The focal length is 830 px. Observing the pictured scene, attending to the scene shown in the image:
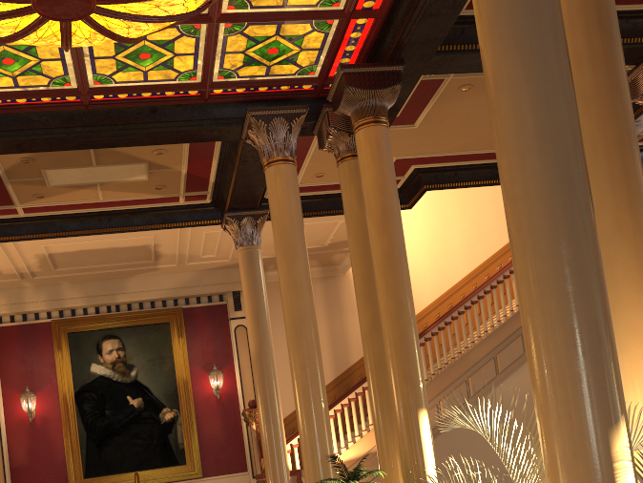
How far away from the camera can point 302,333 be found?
8.78 metres

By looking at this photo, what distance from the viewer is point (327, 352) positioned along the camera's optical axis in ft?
56.9

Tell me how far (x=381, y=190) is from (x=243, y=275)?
420 centimetres

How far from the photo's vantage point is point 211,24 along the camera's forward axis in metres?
8.12

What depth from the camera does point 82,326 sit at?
16.3m

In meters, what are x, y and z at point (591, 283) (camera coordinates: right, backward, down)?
(1.06, -3.29, 0.16)

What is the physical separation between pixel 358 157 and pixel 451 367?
19.7ft

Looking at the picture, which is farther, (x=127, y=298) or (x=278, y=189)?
(x=127, y=298)

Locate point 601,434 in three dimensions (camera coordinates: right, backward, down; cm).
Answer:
(109, -311, 73)

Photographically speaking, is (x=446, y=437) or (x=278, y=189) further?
(x=446, y=437)

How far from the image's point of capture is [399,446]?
7.94 metres

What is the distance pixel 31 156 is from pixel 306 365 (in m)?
4.33

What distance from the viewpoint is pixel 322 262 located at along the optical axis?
1746 cm

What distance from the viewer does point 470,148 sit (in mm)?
12211

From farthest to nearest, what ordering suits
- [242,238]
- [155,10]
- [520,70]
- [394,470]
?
[242,238], [394,470], [155,10], [520,70]

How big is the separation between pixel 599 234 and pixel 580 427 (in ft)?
5.06

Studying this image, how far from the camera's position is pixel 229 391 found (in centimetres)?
1648

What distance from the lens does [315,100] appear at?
9.81 metres

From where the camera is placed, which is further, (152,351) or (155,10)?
(152,351)

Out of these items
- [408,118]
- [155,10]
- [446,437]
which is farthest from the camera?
[446,437]

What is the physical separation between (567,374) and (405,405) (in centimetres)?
487

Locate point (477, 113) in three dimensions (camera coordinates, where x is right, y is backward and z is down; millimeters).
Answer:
(1955, -11070, -1579)

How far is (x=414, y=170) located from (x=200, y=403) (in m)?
6.69
